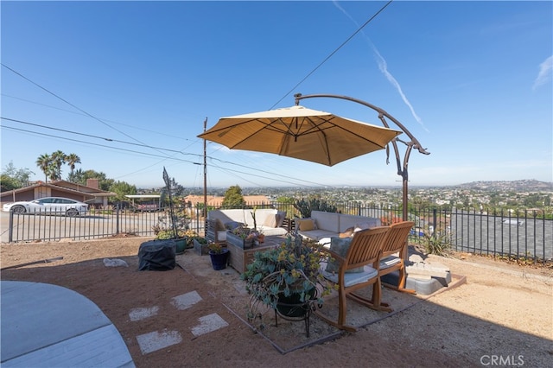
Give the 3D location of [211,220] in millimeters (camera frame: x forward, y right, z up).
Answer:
(5277, -1478, -832)

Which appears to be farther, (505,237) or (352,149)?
(505,237)

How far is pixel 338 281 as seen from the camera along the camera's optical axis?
2.28 meters

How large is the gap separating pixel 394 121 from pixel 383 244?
7.52 feet

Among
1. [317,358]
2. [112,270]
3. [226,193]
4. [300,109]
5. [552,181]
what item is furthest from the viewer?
[226,193]

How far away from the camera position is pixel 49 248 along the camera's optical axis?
559 cm

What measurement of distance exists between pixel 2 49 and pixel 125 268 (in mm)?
9275

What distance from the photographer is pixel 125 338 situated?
2070mm

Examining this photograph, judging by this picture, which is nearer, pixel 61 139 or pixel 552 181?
pixel 552 181

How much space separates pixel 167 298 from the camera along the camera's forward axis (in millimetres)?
2957

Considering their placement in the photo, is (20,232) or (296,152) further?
(20,232)

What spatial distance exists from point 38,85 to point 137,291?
1314cm

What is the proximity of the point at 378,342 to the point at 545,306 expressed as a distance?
246 centimetres

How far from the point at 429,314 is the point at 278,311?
1.71 m

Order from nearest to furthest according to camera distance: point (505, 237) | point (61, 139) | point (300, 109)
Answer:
point (300, 109) < point (505, 237) < point (61, 139)

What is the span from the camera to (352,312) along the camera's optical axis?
103 inches

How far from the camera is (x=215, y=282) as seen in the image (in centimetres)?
357

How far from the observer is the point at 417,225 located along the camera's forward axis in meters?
5.98

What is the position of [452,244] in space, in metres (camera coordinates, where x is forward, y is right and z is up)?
(5.35, 4.04, -1.38)

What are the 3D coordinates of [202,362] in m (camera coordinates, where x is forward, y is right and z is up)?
(1.75, -0.56, -1.34)

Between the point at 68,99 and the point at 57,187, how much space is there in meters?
16.7

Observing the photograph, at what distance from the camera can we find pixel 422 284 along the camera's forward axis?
3047mm

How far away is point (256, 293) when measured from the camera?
2.02 m
